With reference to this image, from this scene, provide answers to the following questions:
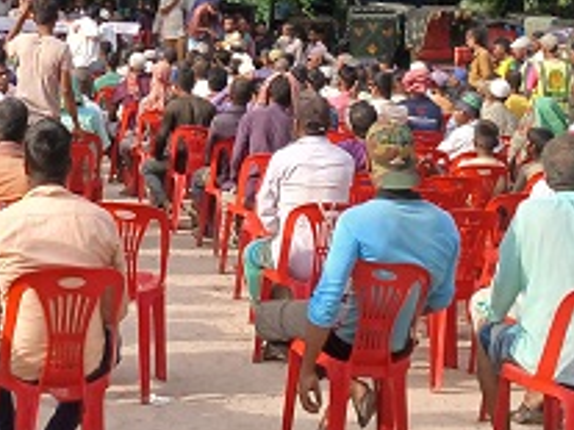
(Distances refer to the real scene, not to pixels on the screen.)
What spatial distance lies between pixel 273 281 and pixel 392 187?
4.50 ft

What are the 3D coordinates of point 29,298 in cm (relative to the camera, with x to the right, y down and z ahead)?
(-79, 26, 458)

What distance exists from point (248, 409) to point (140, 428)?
1.81ft

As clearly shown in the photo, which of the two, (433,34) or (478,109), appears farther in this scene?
(433,34)

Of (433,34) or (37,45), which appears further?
(433,34)

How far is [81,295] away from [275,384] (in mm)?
2206

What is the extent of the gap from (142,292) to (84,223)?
1.31m

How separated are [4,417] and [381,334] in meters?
1.32

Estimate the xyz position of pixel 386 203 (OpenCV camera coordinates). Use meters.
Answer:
(0.34, -0.04, 5.23)

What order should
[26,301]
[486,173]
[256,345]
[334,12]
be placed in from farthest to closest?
[334,12] → [486,173] → [256,345] → [26,301]

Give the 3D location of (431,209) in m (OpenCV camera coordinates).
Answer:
(0.49, -0.02, 5.32)

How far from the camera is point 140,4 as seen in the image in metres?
22.0

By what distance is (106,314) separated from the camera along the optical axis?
4683 millimetres

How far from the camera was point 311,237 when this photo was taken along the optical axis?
6383 millimetres

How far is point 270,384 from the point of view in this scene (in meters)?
6.65

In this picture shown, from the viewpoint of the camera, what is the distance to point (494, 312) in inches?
208

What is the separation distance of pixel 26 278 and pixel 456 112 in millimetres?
6695

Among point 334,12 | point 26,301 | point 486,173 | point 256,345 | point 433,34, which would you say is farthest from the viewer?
point 334,12

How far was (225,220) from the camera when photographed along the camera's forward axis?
9.09m

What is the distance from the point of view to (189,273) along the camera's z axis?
29.7 feet

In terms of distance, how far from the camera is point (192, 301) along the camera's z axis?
27.1 ft

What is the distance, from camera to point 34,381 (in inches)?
181
